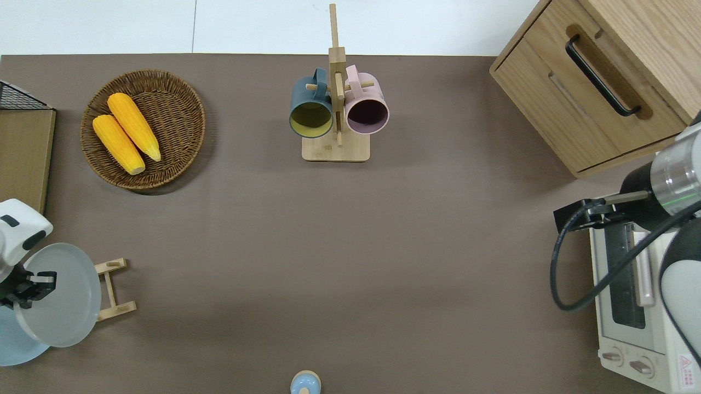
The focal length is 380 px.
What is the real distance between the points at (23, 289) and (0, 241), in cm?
14.2
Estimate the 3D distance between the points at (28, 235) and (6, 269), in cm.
4.5
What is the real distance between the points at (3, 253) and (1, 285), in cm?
6.7
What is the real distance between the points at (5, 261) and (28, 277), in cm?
10.6
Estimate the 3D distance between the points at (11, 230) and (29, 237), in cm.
2.0
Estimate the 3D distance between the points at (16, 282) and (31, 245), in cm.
6.6
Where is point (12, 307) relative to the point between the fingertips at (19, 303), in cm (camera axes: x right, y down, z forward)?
-0.2, 0.2, -1.2
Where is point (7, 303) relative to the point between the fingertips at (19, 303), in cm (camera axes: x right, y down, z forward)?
0.6, -0.9, -3.0
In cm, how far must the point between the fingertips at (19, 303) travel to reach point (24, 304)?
3.3
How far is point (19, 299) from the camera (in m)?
0.562
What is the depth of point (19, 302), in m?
0.583
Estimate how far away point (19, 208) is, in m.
0.500
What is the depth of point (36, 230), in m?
0.495
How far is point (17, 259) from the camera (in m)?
0.482
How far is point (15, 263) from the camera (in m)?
0.479
